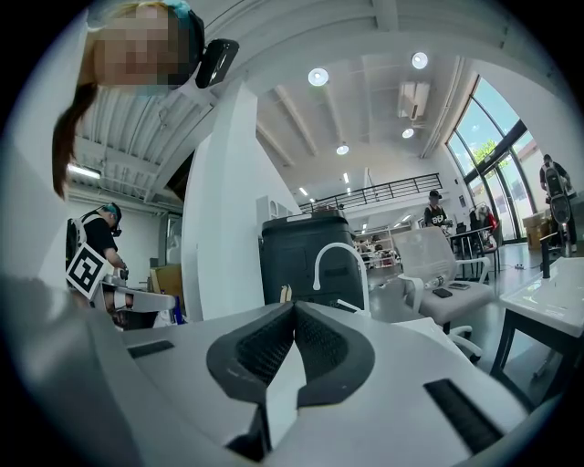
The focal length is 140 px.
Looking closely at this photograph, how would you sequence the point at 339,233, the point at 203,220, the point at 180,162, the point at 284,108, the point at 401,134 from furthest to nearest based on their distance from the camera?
the point at 401,134, the point at 284,108, the point at 180,162, the point at 339,233, the point at 203,220

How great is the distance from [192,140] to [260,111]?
3.672 metres

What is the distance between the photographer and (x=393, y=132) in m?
4.114

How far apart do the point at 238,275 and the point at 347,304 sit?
0.456 meters

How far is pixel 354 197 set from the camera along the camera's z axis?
17.823 feet

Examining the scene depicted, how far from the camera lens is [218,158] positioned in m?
0.634

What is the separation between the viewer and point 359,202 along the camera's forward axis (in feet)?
17.579

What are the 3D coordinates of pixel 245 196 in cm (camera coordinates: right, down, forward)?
(-26.8, -20.5, 71.7)

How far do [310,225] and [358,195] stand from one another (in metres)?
5.478

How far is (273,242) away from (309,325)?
27.47 inches

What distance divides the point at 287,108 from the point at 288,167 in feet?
8.838

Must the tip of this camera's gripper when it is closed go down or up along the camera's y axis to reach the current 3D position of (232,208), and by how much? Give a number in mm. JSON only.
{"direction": "up", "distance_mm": 174}

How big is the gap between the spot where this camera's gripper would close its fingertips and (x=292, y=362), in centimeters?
41.0

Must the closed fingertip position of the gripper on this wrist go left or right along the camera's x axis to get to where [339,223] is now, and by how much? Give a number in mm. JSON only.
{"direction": "right", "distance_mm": 255}

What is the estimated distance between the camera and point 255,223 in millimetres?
758

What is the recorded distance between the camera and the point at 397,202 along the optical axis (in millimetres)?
4546

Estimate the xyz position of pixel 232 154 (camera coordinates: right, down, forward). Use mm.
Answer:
(-340, -432, 651)

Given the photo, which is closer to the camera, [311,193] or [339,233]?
[339,233]

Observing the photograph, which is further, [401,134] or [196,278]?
[401,134]

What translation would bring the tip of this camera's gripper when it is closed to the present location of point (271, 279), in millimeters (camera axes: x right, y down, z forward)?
(-123, 200, 628)

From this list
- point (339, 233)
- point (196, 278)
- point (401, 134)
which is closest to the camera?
point (339, 233)

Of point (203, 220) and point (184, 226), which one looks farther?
point (184, 226)

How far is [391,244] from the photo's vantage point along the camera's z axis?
16.017 feet

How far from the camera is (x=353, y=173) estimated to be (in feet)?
17.936

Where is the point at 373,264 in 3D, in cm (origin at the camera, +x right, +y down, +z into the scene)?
(303.6, 119.9, 483.8)

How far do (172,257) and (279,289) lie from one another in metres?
1.991

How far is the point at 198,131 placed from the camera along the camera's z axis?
1.222m
